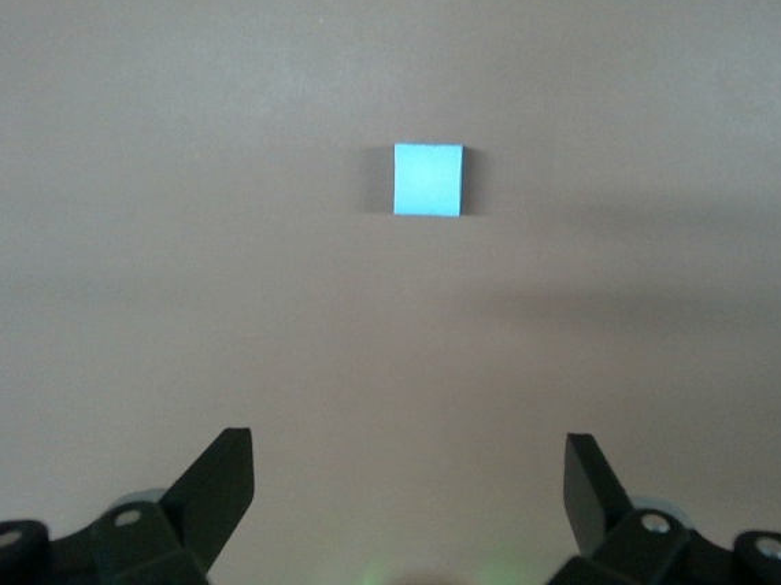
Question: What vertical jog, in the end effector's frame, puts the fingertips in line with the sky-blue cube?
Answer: 11.8 cm up

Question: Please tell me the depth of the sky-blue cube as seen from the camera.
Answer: 46.3 cm

